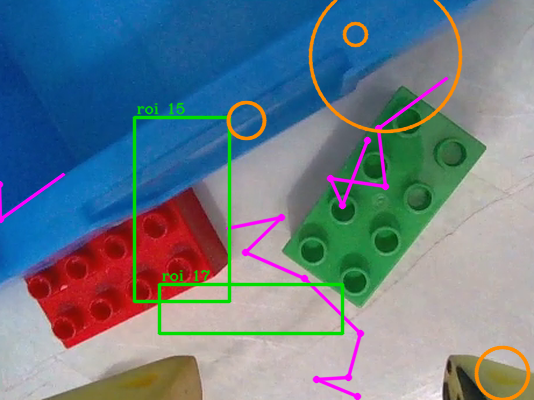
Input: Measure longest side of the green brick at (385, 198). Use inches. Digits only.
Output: 2.5
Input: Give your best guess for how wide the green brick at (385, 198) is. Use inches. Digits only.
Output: 1.2
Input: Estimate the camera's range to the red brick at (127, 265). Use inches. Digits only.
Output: 6.1
